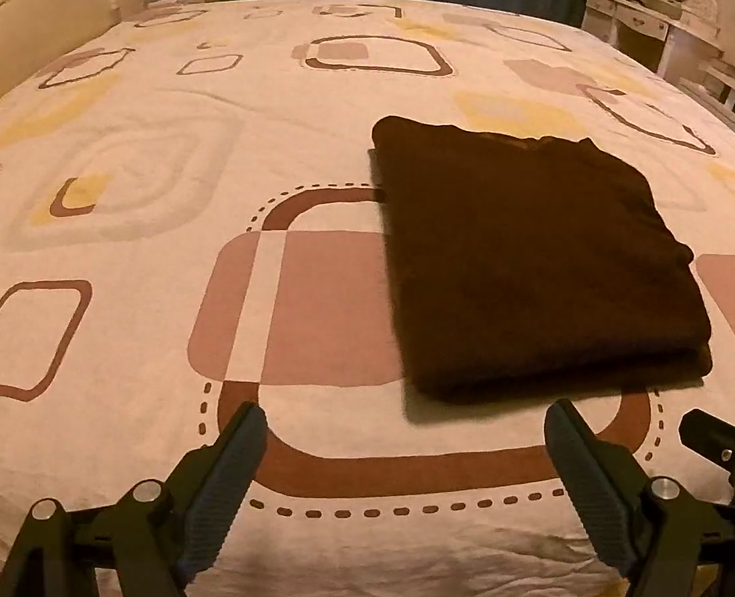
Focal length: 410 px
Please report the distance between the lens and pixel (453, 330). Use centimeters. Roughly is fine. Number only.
19

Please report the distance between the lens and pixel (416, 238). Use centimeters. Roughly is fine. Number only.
23

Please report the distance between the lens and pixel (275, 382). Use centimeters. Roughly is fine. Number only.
19

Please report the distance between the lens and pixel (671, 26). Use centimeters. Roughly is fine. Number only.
135

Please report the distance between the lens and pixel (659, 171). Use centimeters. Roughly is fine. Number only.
39

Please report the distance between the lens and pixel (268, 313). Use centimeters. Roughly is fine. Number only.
22

